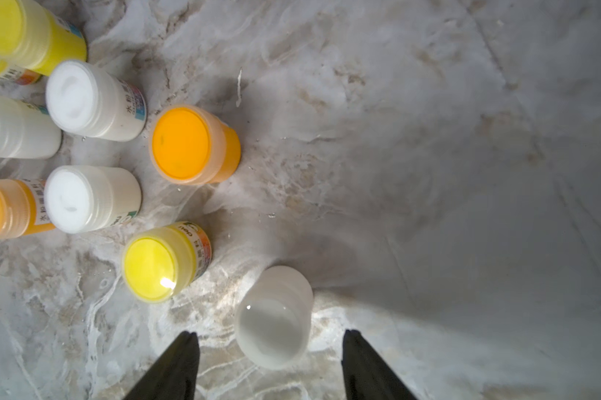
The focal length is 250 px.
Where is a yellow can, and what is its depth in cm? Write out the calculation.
Position in the image: (29, 36)
Endpoints: (16, 64), (47, 10)
Span in pixels = sqrt((47 - 16)^2 + (64 - 10)^2) = 62 px
True span ≈ 3.2 cm
Distance = focal length * true span / span in pixels = 250 * 3.2 / 62 = 12.9 cm
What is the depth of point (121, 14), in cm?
14.9
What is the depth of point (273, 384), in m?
0.15
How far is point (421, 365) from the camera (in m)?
0.12
